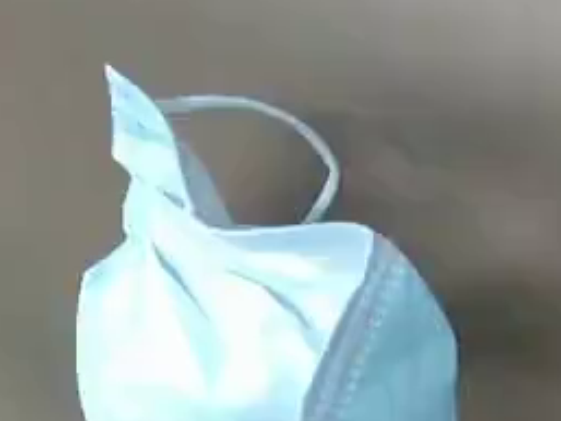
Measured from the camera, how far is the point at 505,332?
30.0cm

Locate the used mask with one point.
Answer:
(271, 363)

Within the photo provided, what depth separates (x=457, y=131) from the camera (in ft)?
0.99

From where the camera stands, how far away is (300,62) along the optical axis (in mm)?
332

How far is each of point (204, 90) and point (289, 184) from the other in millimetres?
53

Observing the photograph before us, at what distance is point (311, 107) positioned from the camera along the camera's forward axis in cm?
33.2

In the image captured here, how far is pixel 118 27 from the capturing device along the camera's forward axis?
0.38 meters

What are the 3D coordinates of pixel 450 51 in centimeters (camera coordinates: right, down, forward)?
(6.0, -5.6, 29.8)

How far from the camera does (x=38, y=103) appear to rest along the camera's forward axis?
0.41m

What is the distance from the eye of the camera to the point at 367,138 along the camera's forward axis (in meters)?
0.32

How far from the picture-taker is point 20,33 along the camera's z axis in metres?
0.41

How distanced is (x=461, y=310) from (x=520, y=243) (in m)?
0.04

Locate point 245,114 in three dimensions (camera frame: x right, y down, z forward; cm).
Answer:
(-1.2, -3.7, 34.9)

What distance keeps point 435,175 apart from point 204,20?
0.11m
